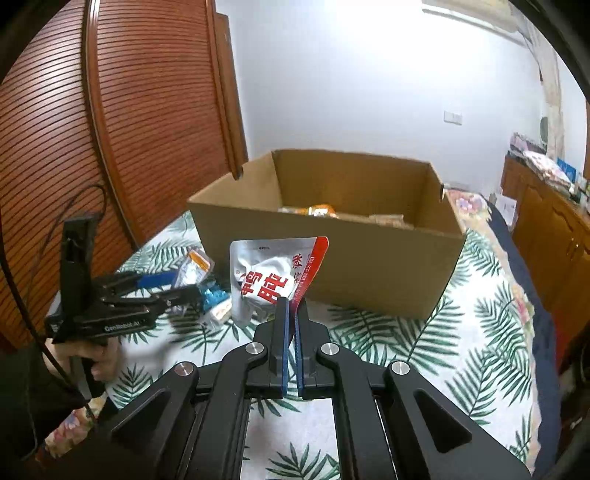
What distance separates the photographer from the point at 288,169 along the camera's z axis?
0.435 meters

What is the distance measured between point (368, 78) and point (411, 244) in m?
1.906

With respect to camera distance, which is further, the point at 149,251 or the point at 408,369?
the point at 149,251

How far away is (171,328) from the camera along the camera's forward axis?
251mm

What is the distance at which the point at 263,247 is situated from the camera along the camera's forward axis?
153 millimetres

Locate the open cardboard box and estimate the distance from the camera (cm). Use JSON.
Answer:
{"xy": [369, 266], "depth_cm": 20.8}

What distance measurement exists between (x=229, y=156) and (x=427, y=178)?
1.101 metres

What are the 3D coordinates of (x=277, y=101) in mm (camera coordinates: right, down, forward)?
(-100, -1333, 1804)

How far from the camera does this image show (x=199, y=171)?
1.009 metres

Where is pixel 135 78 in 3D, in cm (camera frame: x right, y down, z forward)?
(-57.8, -63.2, 53.2)

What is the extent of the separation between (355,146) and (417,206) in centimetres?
169.5

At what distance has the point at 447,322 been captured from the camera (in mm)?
214

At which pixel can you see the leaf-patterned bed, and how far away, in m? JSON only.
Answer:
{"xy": [461, 351], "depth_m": 0.179}

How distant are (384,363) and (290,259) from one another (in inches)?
6.18

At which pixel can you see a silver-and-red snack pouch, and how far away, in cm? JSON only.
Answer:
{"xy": [273, 277], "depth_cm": 13.7}

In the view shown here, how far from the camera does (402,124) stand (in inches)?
60.06

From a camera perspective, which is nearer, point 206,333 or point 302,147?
point 206,333

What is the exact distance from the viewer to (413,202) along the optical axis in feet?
1.195

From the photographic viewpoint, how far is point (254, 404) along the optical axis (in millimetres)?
174

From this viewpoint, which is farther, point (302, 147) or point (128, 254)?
point (302, 147)
